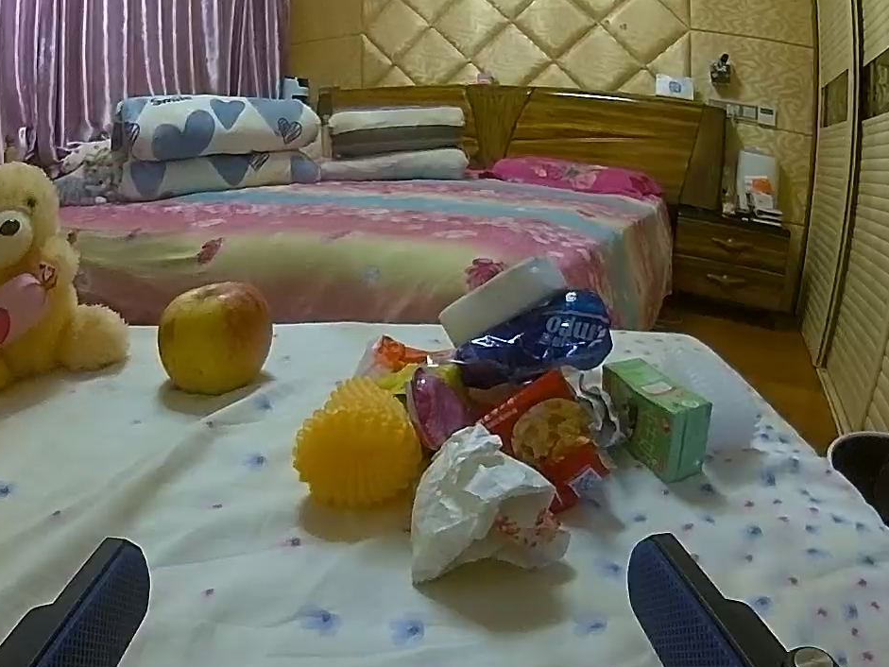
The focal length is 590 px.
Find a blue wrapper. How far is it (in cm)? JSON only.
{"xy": [568, 330], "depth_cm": 35.4}
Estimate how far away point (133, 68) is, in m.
2.37
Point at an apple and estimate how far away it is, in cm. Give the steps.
Location: (216, 330)
Edges: (215, 283), (215, 394)
Apparent size = 394 - 283 = 111 px
Real size ≈ 8.5 cm
Distance from the camera = focal length × real size / apparent size = 590 × 8.5 / 111 = 45.2 cm
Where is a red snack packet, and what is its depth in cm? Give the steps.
Location: (541, 424)
Edges: (517, 393), (584, 493)
Apparent size = √((584 - 517)² + (493 - 393)²) = 120 px
Real size ≈ 6.5 cm
Distance from the camera = focal length × real size / apparent size = 590 × 6.5 / 120 = 32.0 cm
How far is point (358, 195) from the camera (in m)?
1.54
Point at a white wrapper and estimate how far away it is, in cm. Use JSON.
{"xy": [478, 504], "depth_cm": 23.4}
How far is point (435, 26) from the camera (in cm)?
276.0
